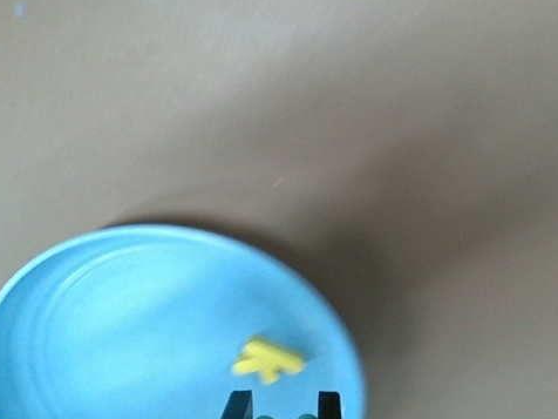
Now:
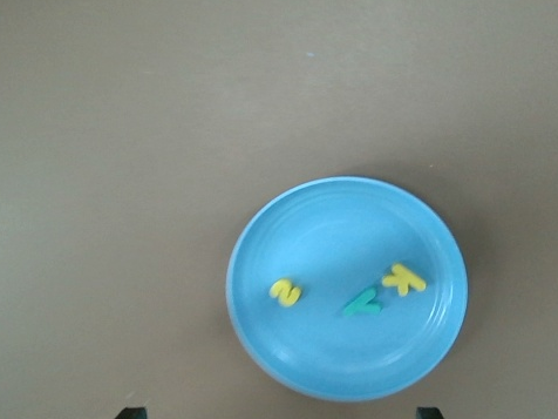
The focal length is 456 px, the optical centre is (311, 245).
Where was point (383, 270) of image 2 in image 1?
[235, 348]
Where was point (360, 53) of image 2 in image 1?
[110, 1]
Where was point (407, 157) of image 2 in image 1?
[234, 172]
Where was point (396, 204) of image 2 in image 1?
[226, 254]
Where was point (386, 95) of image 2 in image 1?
[174, 72]
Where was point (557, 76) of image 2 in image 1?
[465, 0]
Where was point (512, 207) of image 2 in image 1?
[420, 228]
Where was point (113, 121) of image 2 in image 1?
out of view
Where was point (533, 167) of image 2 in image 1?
[445, 161]
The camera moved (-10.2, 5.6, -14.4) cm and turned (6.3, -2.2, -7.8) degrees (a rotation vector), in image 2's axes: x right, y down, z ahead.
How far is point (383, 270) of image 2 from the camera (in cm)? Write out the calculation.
Same point in image 1: (235, 348)
Lens distortion: small
Without the rotation = (235, 348) rotated by (-6.3, 2.2, 7.8) degrees = (234, 391)
Shift in x = 234 - 383 = -149 px
Pixels from centre = 234 - 311 = -77 px
Depth = (focal length · move right - pixels from centre · move ahead) / shift = (456 · (-10.2) - (-77) · (-14.4)) / (-149) = (-4651.2 - 1108.8) / (-149) = -5760 / (-149) = 38.7 cm
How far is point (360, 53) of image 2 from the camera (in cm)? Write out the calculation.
Same point in image 1: (110, 1)
Lens distortion: small
Without the rotation = (110, 1) rotated by (-6.3, 2.2, 7.8) degrees = (170, 43)
Shift in x = 170 - 360 = -190 px
Pixels from centre = 170 - 311 = -141 px
Depth = (focal length · move right - pixels from centre · move ahead) / shift = (456 · (-10.2) - (-141) · (-14.4)) / (-190) = (-4651.2 - 2030.4) / (-190) = -6681.6 / (-190) = 35.2 cm
